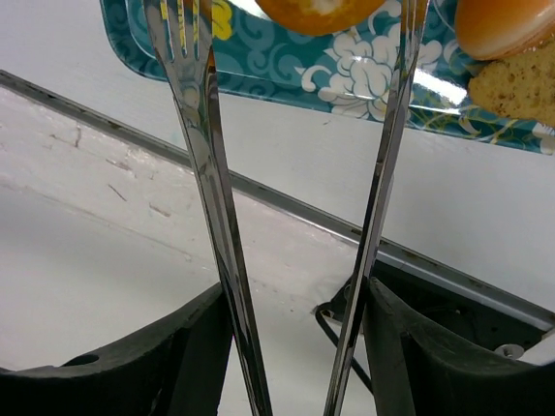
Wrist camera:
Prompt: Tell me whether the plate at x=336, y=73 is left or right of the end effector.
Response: Right, I think.

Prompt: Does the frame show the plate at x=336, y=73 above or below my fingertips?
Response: The plate at x=336, y=73 appears above the fingertips in the frame.

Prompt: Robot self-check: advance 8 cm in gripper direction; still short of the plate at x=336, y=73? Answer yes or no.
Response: yes

